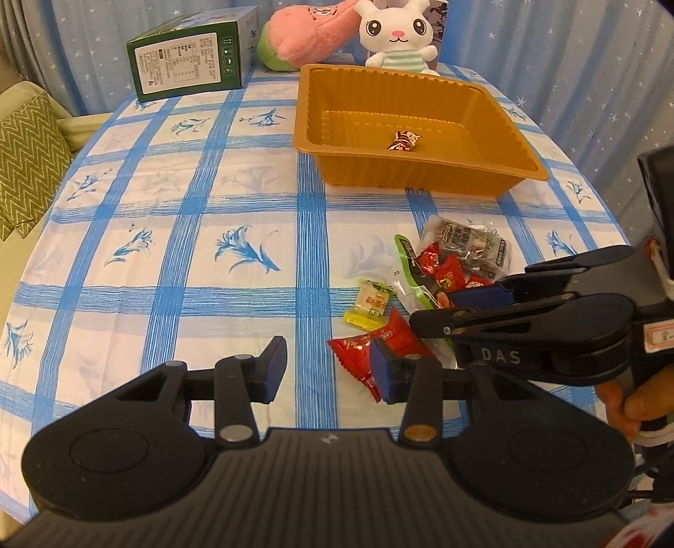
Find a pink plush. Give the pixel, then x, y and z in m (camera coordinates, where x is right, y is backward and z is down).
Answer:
[303, 33], at (-0.044, -0.431, -0.401)

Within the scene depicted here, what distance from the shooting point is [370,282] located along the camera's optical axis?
0.814 ft

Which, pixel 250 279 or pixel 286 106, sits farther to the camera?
pixel 286 106

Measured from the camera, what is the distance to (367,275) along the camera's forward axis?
263 millimetres

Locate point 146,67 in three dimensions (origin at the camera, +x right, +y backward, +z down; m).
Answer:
(-0.314, -0.391, -0.343)

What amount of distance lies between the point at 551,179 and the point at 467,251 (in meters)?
0.27

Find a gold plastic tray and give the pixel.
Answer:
(311,139)

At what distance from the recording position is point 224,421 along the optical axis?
2.49 inches

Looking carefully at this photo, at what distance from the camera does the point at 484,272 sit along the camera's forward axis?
248mm

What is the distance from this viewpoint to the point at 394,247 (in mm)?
282

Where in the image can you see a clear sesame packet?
(468, 240)

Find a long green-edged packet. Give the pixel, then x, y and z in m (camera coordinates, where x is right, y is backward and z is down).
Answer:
(410, 269), at (0.058, -0.218, 0.002)

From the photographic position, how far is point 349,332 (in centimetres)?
23.2

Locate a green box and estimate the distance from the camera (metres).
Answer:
(189, 59), 0.401 metres

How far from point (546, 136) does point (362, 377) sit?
568 millimetres

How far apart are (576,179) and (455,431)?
1.494 ft

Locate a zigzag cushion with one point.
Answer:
[25, 159]

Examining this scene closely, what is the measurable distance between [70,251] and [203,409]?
23.4cm

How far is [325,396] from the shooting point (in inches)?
8.01

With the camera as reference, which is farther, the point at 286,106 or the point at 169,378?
the point at 286,106

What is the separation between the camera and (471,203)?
1.063ft

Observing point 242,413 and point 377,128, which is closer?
point 242,413

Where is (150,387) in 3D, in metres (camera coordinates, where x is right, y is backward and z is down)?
(-0.052, -0.077, 0.035)
